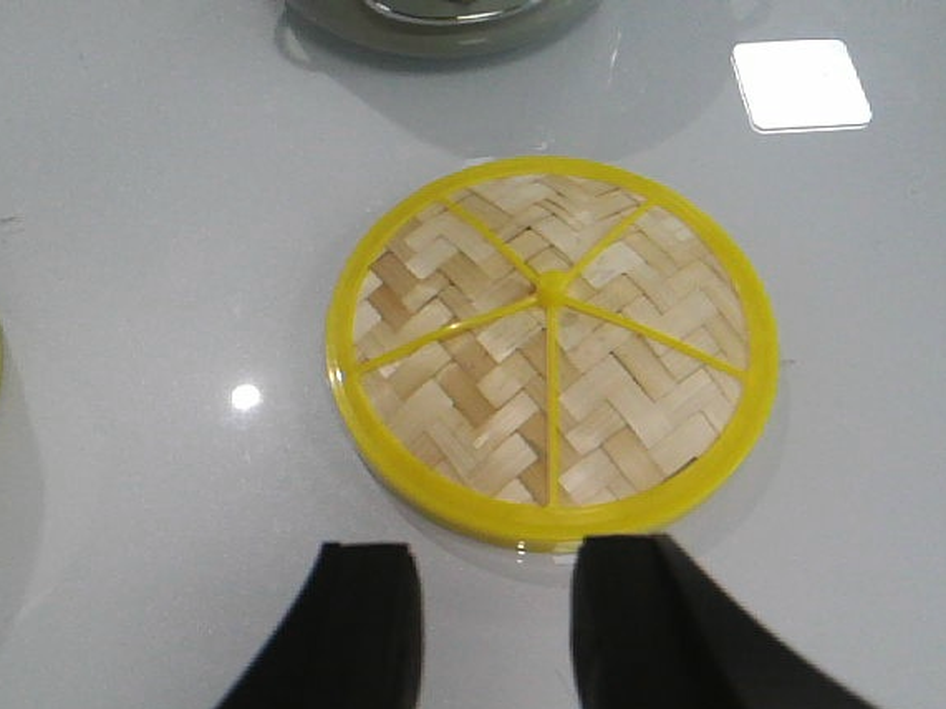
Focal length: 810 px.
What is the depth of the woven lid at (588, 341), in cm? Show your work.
Actual size ≈ 21.6 cm
Edge pixels: (335, 393), (767, 306)
Size in pixels = √((767 − 335)² + (393 − 306)²) = 441 px
Depth = focal length × actual size ÷ size in pixels = 810 × 21.6 ÷ 441 = 39.7 cm
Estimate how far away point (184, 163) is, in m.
0.48
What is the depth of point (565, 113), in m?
0.50
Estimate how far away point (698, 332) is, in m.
0.39
